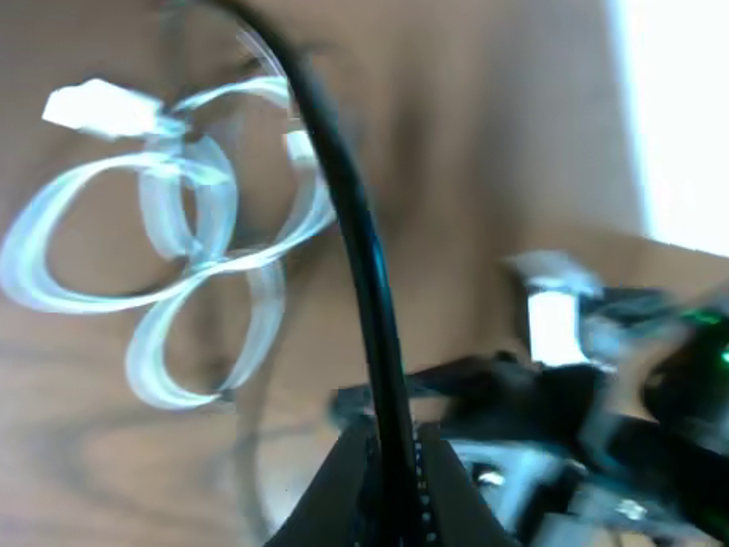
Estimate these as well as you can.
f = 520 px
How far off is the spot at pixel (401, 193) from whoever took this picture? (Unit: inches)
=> 14.7 in
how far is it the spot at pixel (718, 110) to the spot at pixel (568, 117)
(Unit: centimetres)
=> 23.6 cm
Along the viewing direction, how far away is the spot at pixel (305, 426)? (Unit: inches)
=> 14.7 in
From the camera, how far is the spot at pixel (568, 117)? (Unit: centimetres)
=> 54.5 cm
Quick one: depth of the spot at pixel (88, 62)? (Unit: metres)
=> 0.204 m
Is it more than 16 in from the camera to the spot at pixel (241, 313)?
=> no
